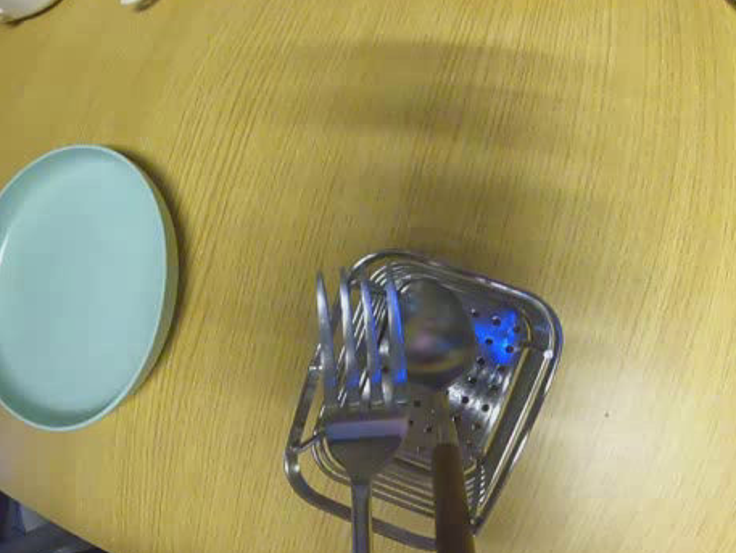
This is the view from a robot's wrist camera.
what's the real distance the surface at (163, 515) to the surface at (137, 510)

That's roughly 0.9 inches.

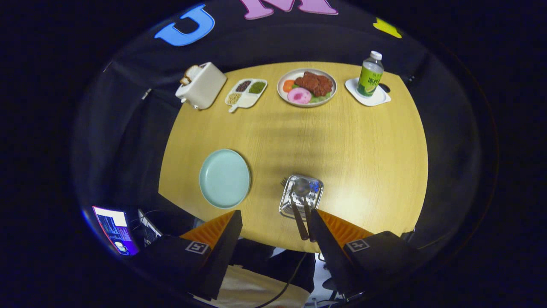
what's the real distance the surface at (356, 195) to the round wooden table at (350, 145)

That's roughly 6.2 inches.

